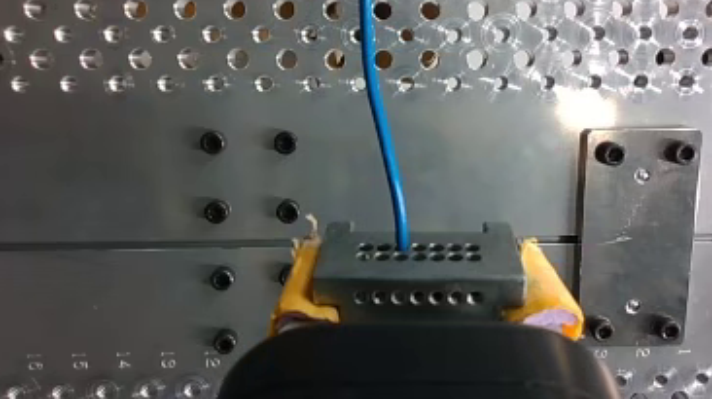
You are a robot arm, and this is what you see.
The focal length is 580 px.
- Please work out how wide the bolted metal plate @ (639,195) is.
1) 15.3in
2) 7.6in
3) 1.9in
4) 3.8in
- 3)
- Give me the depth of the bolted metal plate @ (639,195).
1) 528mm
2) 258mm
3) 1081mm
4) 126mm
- 2)
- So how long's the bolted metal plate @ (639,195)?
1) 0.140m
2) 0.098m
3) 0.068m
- 2)
